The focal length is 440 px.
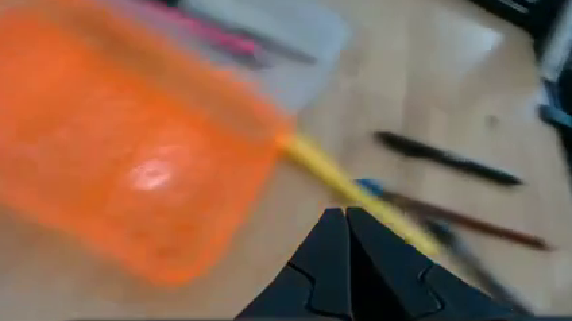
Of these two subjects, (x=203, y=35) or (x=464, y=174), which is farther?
(x=464, y=174)

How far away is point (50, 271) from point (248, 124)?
13.6 cm

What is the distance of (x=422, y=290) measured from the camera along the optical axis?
6.5cm

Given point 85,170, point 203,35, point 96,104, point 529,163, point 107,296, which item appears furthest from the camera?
point 529,163

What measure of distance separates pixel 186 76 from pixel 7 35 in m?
0.11

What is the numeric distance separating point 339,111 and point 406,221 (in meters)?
0.11

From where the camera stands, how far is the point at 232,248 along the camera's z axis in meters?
0.25

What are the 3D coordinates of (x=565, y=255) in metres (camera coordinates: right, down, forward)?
(0.232, 0.079, 0.354)

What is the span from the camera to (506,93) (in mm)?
487

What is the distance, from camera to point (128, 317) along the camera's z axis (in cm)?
20.9

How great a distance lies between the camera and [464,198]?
1.149 feet

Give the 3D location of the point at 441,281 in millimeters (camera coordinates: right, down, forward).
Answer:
(24, 19, 68)

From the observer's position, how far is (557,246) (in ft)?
1.17

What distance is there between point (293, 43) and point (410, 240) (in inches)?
7.47

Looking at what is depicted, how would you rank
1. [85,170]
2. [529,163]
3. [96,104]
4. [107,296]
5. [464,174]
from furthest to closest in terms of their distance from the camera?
[529,163] → [464,174] → [96,104] → [85,170] → [107,296]

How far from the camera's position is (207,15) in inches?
14.02

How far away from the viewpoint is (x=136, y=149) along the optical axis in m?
0.26

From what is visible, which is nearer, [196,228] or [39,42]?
[196,228]

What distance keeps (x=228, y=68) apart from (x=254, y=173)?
9.3 centimetres

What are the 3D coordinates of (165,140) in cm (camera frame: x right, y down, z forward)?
(-7.5, -1.2, 27.4)

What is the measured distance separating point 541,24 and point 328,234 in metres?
0.65

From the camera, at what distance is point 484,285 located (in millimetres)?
302

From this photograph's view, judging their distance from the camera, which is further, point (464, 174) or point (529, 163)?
point (529, 163)
